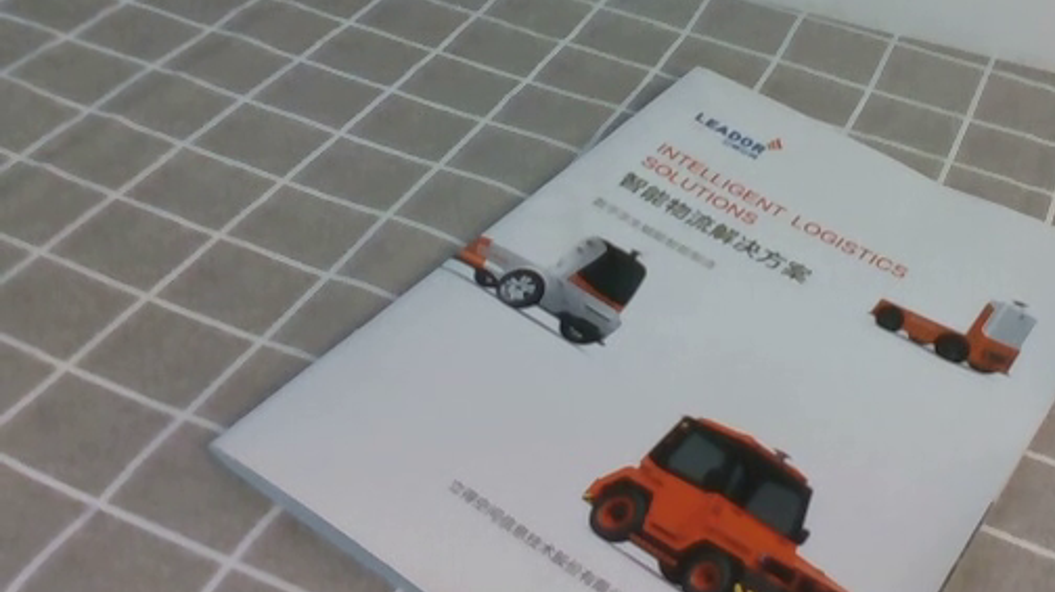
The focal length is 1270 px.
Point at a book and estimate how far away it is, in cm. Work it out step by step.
Position in the image: (693, 375)
Edge pixels: (461, 246), (967, 543)
Apparent size = √((967 - 461)² + (543 - 246)²) = 587 px
True size ≈ 21.9 cm
Distance = focal length × true size / apparent size = 1270 × 21.9 / 587 = 47.4 cm
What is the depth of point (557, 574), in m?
0.389
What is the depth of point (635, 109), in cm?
59.6
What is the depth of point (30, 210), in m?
0.500
